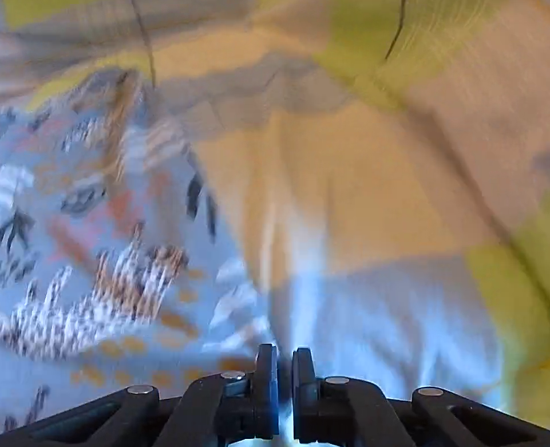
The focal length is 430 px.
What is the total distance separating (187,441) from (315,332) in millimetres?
117

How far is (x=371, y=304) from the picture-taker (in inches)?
7.37

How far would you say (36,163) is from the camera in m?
0.306

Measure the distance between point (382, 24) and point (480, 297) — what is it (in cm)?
24.1

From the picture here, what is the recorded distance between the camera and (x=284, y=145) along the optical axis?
0.275m

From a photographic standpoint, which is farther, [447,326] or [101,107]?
[101,107]

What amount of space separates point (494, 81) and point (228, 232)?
172 mm

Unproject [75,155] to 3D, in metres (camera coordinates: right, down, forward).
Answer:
(-0.155, -0.056, 0.307)

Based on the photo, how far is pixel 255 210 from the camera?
23.0 centimetres

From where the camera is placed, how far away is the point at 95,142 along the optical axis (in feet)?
1.042

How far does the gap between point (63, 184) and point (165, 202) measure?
0.101 metres

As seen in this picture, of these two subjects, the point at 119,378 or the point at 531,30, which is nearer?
the point at 119,378

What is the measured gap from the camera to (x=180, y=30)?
1.852ft

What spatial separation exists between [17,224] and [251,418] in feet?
0.779

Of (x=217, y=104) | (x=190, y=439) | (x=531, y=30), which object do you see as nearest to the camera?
(x=190, y=439)

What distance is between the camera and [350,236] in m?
0.212

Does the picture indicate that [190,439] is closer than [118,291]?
Yes

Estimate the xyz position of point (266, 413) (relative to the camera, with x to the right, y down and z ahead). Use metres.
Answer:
(-0.002, 0.042, 0.089)

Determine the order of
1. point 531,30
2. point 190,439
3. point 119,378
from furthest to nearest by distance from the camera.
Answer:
point 531,30 → point 119,378 → point 190,439

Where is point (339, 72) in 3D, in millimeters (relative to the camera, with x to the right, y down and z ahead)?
(55, -132, 354)

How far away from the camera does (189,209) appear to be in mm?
223

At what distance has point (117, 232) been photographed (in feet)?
0.731

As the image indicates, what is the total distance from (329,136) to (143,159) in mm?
123
